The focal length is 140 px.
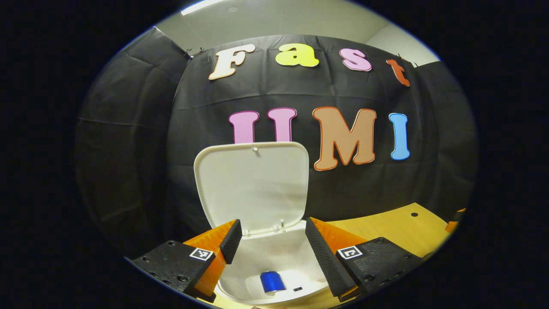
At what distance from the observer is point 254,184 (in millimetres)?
209

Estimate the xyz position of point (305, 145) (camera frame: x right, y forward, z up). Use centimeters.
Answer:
(13.1, 55.9, 5.1)

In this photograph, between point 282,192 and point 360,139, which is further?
point 360,139

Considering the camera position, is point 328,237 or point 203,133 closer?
point 328,237

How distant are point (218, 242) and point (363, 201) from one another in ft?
2.40

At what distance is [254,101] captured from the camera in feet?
1.86

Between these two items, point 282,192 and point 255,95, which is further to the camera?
point 255,95

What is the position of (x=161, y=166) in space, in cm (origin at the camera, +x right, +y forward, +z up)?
(-58.0, 51.8, -6.0)

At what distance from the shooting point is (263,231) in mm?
223

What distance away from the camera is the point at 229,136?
0.60 metres

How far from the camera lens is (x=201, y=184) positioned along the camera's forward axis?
0.577ft

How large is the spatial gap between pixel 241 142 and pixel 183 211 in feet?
2.02

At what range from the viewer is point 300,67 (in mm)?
531

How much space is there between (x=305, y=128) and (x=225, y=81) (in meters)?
0.49

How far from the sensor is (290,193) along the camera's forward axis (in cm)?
23.4

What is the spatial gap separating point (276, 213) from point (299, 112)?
0.47m

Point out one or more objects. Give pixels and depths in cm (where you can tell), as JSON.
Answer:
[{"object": "garbage bin", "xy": [275, 257]}, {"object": "pop can", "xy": [271, 281]}, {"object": "lid", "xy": [253, 184], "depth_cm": 20.8}, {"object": "wooden desktop", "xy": [399, 227]}]

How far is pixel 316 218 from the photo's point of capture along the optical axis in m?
0.62
